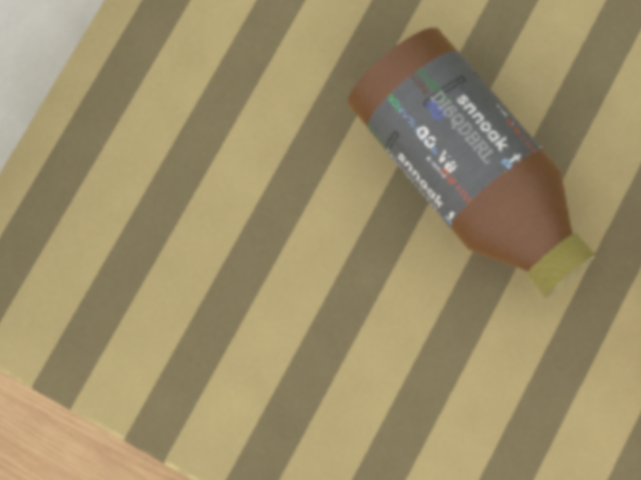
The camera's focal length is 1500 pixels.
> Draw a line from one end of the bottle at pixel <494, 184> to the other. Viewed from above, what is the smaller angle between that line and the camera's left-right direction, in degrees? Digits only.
52
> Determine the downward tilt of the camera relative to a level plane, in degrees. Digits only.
78
